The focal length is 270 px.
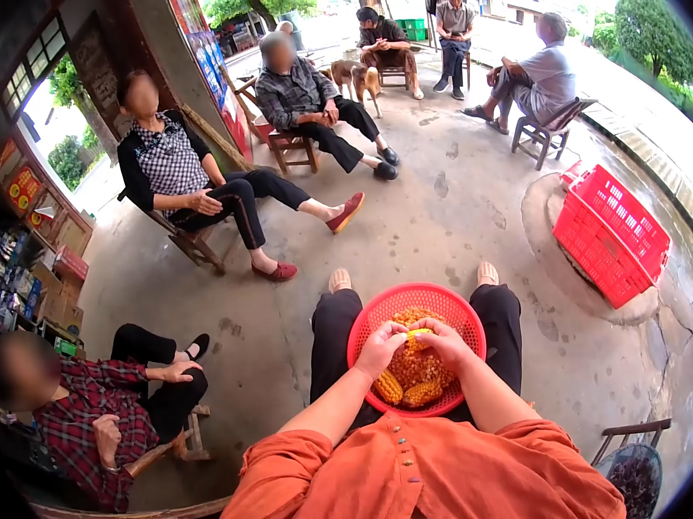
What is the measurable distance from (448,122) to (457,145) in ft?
1.280

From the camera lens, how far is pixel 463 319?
573 millimetres

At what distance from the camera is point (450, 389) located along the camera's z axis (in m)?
0.522

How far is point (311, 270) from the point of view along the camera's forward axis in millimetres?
1253

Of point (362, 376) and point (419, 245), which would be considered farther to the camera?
point (419, 245)

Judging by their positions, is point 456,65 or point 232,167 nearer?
point 232,167

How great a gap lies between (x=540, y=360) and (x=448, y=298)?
77.6cm

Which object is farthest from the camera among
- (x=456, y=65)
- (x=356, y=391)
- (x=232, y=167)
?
(x=456, y=65)

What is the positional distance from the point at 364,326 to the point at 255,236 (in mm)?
711

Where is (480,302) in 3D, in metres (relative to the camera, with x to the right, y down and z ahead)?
(0.330, 0.109, 0.596)

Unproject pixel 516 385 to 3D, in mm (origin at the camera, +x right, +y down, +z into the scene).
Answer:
(362, 273, 438)

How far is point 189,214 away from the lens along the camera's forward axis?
102.5 cm

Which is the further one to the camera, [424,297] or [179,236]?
[179,236]

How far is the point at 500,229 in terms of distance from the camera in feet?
4.023

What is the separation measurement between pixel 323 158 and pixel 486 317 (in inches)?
58.11

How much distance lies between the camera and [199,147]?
41.55 inches

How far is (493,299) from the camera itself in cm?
57.2

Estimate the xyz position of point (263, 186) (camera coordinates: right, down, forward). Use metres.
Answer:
(-0.383, -0.339, 1.165)

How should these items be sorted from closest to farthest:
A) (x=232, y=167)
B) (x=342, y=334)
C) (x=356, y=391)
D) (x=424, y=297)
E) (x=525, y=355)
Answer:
(x=356, y=391) < (x=342, y=334) < (x=424, y=297) < (x=525, y=355) < (x=232, y=167)

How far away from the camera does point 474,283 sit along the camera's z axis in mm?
1038

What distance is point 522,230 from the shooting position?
3.929ft

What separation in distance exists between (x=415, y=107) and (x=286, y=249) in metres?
1.864

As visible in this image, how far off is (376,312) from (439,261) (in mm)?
645
